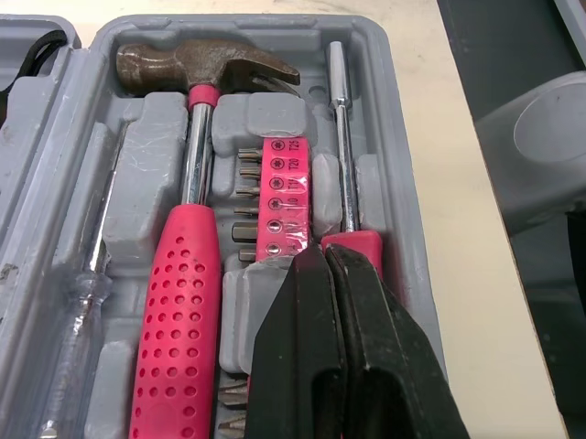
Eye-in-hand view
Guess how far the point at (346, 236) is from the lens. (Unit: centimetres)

Somewhere near 10.7cm.

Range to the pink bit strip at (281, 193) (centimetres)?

Roughly 11.7cm from the viewpoint.

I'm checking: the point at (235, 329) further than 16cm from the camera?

No.

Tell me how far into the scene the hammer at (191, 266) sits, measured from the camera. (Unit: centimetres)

Maybe 10.5cm.

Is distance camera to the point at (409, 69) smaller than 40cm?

Yes.

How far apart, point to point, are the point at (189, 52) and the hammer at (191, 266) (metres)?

I'd say 0.090m.

